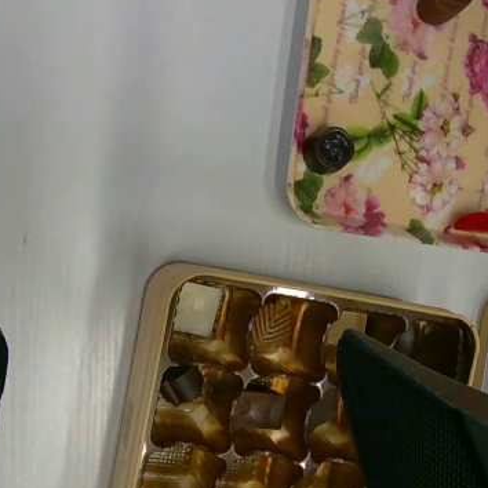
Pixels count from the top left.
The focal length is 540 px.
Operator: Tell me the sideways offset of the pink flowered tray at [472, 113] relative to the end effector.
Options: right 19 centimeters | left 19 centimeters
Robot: right 19 centimeters
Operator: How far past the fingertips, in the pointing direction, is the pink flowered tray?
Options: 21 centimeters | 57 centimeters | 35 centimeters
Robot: 21 centimeters
